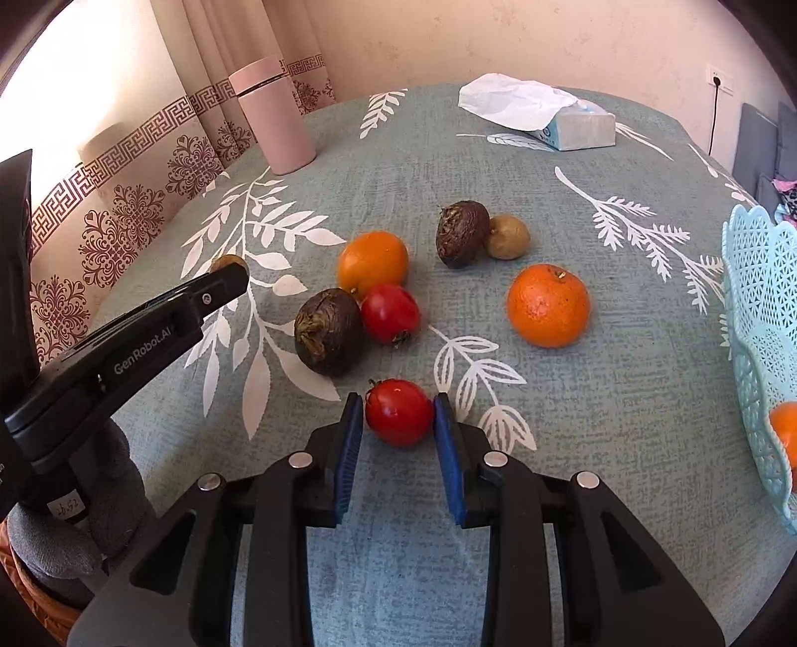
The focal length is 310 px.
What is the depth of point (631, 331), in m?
0.124
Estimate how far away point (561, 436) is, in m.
0.108
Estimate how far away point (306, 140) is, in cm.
33.3
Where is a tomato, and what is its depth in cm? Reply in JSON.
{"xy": [399, 412], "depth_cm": 11.0}
